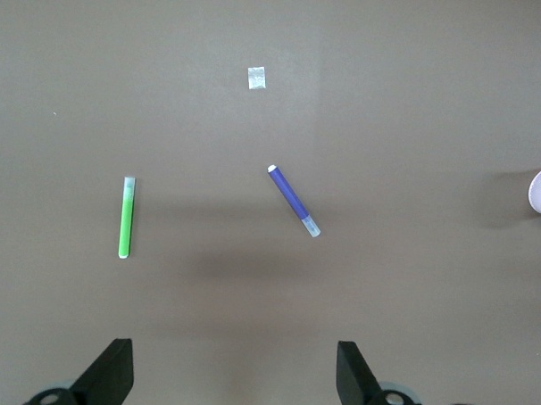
Looking from the camera, where would a wedge on the green pen at (127, 217) stop it from drifting sideways into the purple pen at (293, 200), left or right? -> Right
In the camera view, is neither 'the gripper is right of the purple pen at (293, 200)' nor 'the purple pen at (293, 200) is left of the gripper' false? -> No
If you covered the half of the photo that does show the green pen at (127, 217), which half would stay visible, left or right? -> Right
